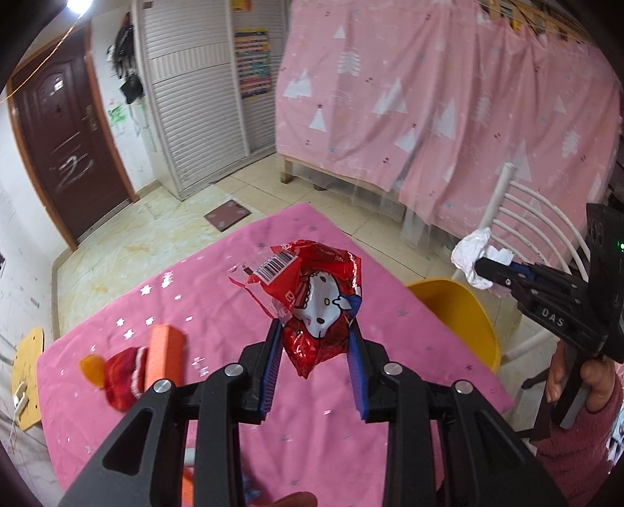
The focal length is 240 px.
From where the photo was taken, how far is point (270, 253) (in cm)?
10.8

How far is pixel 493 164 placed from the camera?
86.0 centimetres

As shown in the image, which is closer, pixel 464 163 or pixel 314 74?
pixel 464 163

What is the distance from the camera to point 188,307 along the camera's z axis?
25.7 cm

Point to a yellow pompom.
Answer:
(93,370)

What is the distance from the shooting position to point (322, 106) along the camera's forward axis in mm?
1198

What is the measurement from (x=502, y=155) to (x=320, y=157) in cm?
108.3

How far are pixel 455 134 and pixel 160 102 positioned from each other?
6.022ft

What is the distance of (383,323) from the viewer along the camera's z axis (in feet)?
0.80

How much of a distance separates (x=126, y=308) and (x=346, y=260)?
305mm

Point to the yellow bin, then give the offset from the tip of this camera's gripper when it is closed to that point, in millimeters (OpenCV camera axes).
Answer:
(460, 312), offset (303, 61, 290)

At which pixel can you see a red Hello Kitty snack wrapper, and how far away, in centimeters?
(316,296), 10.5 centimeters

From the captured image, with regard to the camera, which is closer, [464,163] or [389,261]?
[464,163]

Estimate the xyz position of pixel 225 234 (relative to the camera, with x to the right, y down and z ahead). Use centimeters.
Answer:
(-56.3, -20.1, 145.2)

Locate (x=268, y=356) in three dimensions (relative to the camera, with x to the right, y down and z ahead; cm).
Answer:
(-1.8, 3.6, 8.9)

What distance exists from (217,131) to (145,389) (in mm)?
2018

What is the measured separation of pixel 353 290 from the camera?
11.6 centimetres

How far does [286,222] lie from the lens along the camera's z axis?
0.34m

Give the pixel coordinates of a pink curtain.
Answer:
(449,101)

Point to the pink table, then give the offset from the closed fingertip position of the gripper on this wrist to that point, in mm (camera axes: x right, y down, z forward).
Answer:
[218,304], offset (-109, 10, 130)

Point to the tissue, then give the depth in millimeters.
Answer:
(474,259), 191 millimeters

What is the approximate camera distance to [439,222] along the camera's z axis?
113.4 cm

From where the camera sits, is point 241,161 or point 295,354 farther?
point 241,161
